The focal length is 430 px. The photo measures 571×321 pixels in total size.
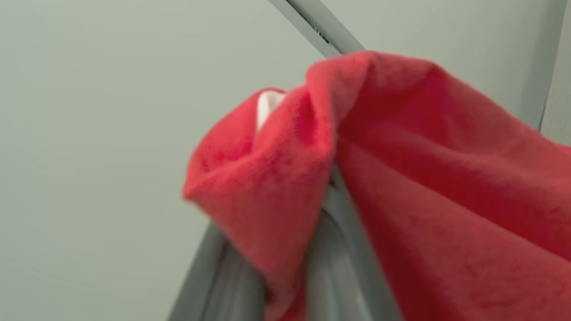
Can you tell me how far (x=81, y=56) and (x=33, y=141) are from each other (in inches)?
4.43

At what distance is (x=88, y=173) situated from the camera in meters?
0.484

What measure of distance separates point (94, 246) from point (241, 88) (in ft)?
0.912

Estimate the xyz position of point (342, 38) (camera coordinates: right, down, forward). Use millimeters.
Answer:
(101, -215, 727)

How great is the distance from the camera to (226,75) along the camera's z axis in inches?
23.37

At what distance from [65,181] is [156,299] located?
0.174m

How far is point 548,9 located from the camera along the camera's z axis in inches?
41.36

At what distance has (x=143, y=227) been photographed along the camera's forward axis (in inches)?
20.24

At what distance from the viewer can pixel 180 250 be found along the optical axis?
53.6 centimetres

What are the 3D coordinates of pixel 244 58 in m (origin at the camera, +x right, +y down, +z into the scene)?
(-0.060, -0.151, 0.611)

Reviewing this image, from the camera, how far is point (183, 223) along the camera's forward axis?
54.1 cm

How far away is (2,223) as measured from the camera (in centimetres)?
43.5

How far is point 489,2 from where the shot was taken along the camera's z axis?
928 mm

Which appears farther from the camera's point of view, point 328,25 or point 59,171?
point 328,25

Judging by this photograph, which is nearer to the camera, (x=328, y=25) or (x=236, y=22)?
(x=236, y=22)

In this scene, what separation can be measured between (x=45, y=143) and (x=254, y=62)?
303mm
